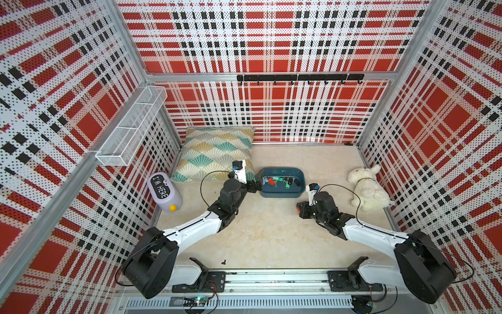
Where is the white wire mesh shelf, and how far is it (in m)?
(119, 147), 0.703 m
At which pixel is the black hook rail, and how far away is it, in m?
(342, 77), 0.934 m
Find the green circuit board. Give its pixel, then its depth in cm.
(188, 301), 73.4 cm
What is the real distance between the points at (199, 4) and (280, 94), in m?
0.50
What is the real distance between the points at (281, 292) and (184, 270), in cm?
39.6
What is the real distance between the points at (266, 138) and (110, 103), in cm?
82.4
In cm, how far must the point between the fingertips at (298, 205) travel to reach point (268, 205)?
15.9
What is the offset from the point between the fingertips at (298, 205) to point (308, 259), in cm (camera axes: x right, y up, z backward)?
2.8, -21.1, 8.7
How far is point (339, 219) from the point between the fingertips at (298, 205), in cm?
25.6
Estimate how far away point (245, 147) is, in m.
1.08
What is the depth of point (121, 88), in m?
0.78
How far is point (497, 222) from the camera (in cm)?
55.0
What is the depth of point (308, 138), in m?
1.28
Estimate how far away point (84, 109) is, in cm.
61.2
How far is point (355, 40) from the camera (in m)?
0.81
